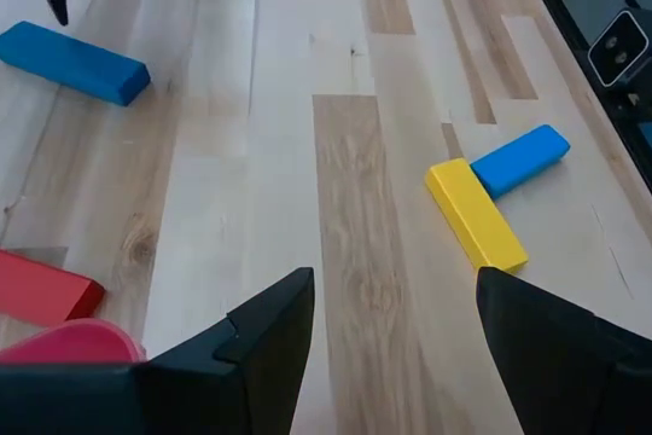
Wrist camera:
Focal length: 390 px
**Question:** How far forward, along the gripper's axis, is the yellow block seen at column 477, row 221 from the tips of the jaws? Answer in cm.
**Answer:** Close to 11.2cm.

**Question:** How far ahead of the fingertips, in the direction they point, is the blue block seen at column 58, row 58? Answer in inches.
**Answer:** Roughly 6.6in.

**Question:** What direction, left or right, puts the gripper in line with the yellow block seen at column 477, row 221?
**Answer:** My answer: right.

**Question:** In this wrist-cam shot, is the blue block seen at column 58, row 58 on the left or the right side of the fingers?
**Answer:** Left, I think.

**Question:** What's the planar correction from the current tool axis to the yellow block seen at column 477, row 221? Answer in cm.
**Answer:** You'd move 5.7cm to the right and 2.1cm down.

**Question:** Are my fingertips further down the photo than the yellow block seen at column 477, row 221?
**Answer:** Yes.

